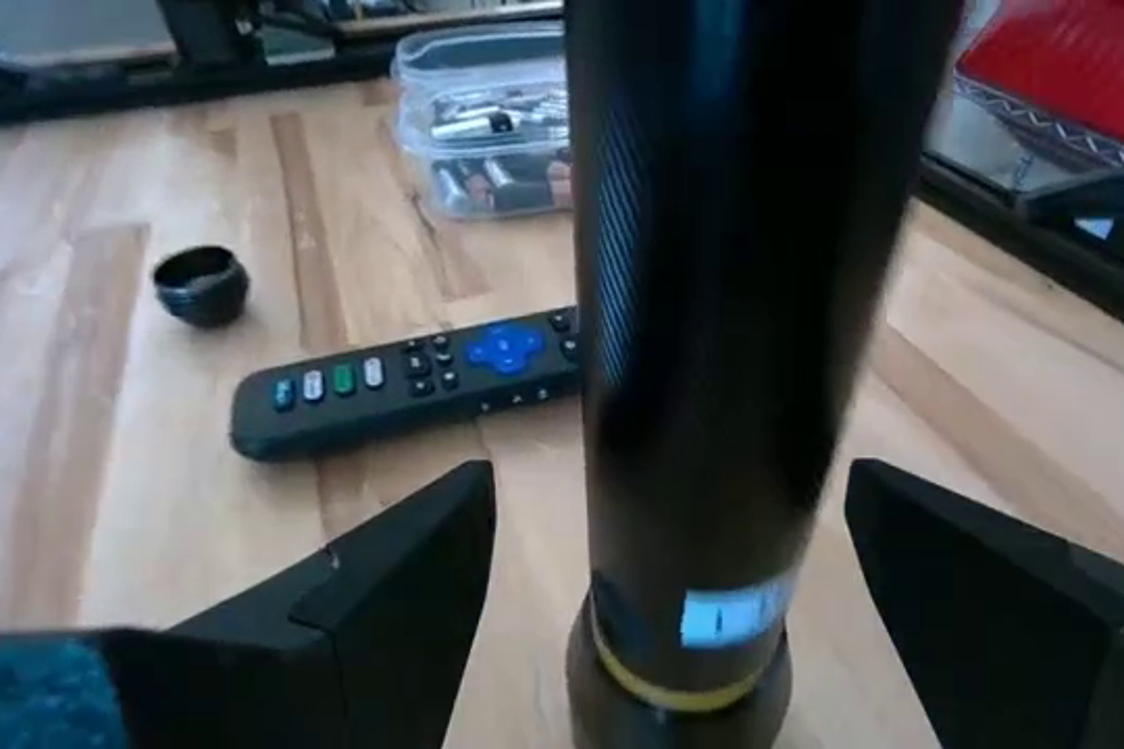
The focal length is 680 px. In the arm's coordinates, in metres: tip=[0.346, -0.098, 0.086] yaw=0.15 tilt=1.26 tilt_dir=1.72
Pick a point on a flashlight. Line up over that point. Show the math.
Flashlight: at (746, 313)
Spot straight below the gripper: (653, 738)
Error right in the picture ≈ 0.003 m
Error up in the picture ≈ -0.015 m, after correcting for the viewing angle (in raw pixels, the point is above the landing spot)
Picture right, in the arm's axes = (cos(yaw), sin(yaw)) = (cos(0.15), sin(0.15)) = (0.989, 0.149)
Picture up, in the arm's axes = (-sin(yaw), cos(yaw)) = (-0.149, 0.989)
Move = error right × picture right + error up × picture up = 0.003 × (0.989, 0.149) + (-0.015) × (-0.149, 0.989) = (0.005, -0.014) m
Goal = tip + move = (0.346, -0.098) + (0.005, -0.014) = (0.351, -0.112) m
Length of the move = √(0.005² + (-0.014)²) = 0.015 m
Lined up before the move (within 0.02 m)? 0.015 < 0.02, so yes
